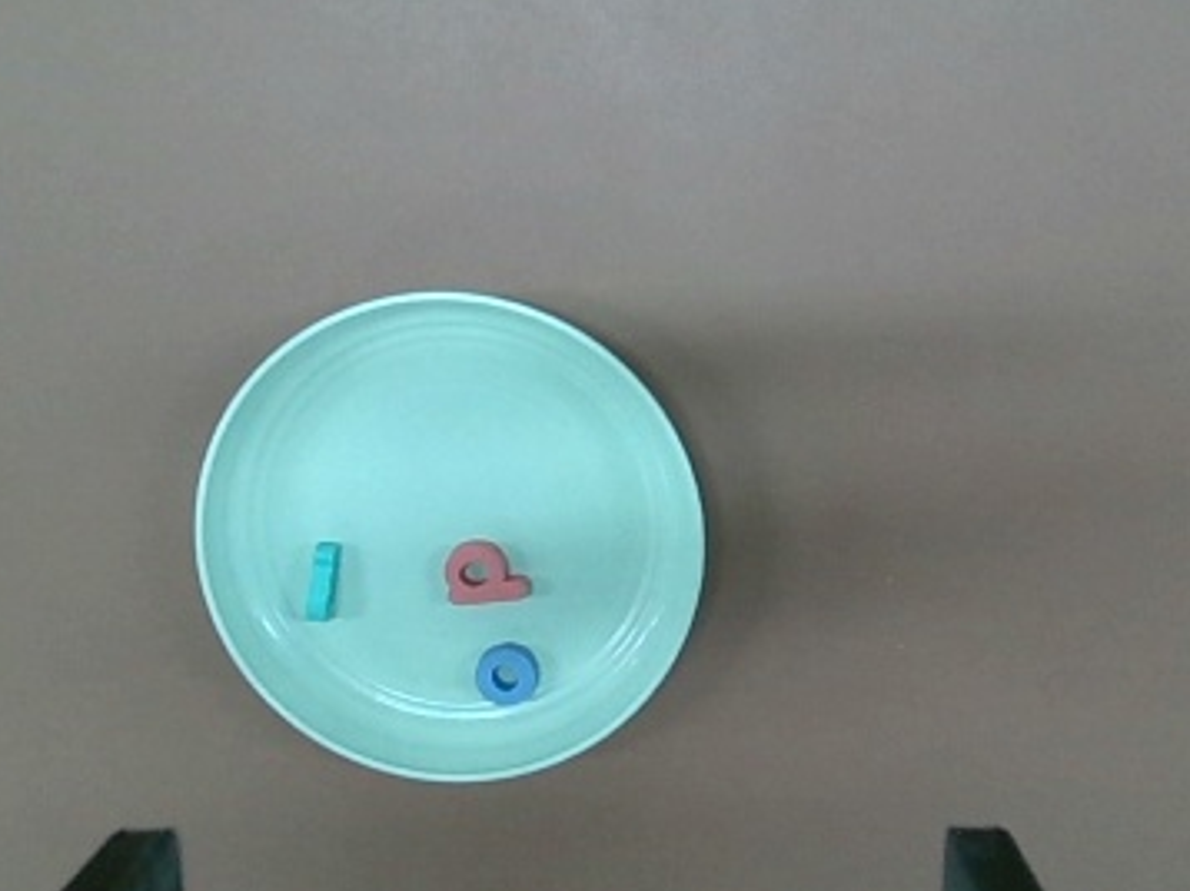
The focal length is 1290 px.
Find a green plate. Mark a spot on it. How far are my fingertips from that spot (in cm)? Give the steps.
Where the fingertips would meet: pixel (567, 857), depth ≈ 16.4 cm
Green plate: pixel (420, 423), depth ≈ 51.2 cm
Ahead = object depth - fingertip depth = 51.2 - 16.4 = 34.8 cm
Right of the fingertips ≈ -8.0 cm
Down from the fingertips ≈ -4.1 cm
Straight-line distance = √(ahead² + right² + down²) = √(34.8² + (-8.0)² + (-4.1)²) = 35.9 cm
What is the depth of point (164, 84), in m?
0.496
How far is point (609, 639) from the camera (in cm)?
52.0
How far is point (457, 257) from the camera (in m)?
0.506
